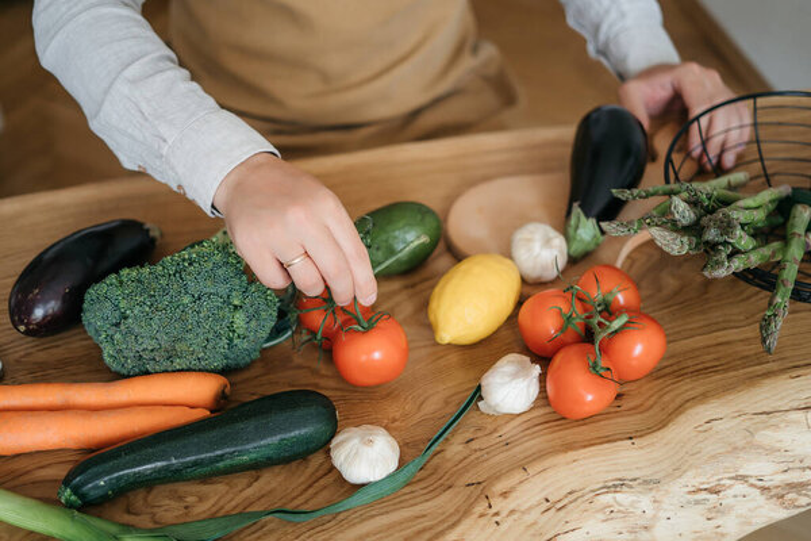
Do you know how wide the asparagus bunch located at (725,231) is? roughly 8.6 centimetres
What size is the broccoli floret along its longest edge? roughly 14.6 centimetres
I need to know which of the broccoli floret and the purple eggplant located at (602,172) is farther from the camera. the purple eggplant
